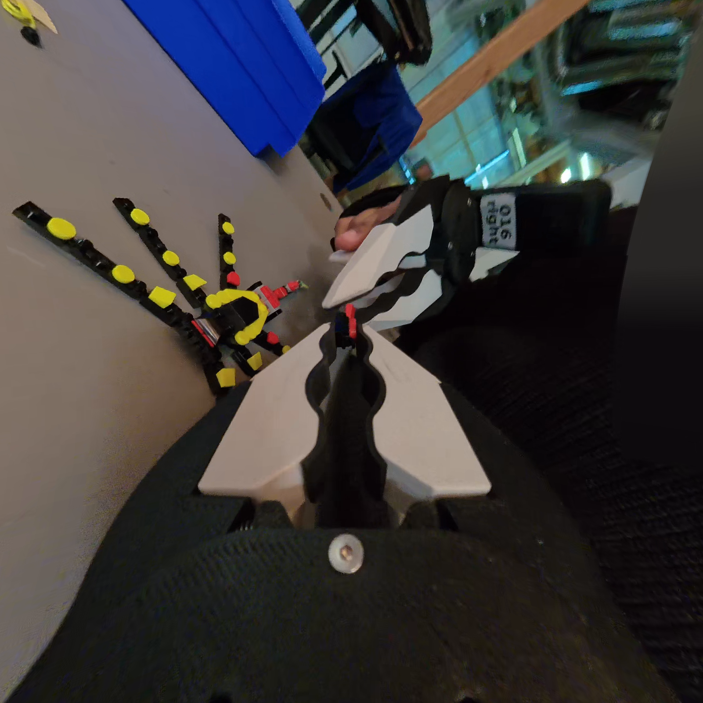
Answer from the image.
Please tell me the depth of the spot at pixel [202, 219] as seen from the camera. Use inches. Measured from the camera, the spot at pixel [202, 219] is 8.2 in away.
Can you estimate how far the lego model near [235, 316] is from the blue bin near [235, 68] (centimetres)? Measured in 3D, the distance from the blue bin near [235, 68] to the lego model near [235, 316] is 27.1 cm.
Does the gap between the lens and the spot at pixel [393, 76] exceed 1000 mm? Yes
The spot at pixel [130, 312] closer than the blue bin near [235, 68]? Yes
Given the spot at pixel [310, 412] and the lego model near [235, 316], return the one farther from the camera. Given the spot at pixel [310, 412] and the lego model near [235, 316], the farther one from the lens is the lego model near [235, 316].
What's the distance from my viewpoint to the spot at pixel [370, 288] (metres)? The distance from the camera to the spot at pixel [370, 288] is 0.164 m.
